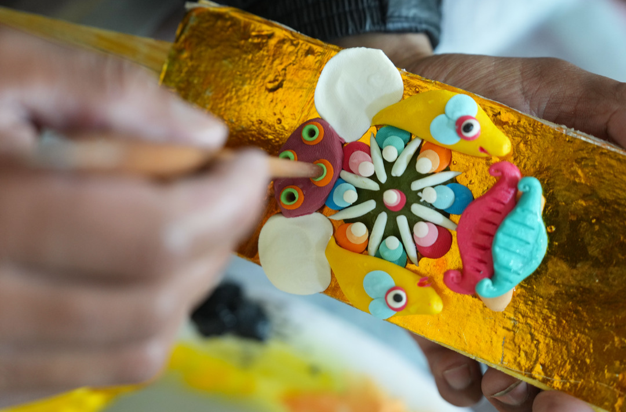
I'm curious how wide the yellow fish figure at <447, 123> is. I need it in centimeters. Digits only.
1.7

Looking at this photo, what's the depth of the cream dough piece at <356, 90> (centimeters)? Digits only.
20.3

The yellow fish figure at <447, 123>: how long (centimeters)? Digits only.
4.1

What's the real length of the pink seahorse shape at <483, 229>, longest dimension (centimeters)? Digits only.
4.3

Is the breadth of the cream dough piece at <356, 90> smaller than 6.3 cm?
Yep

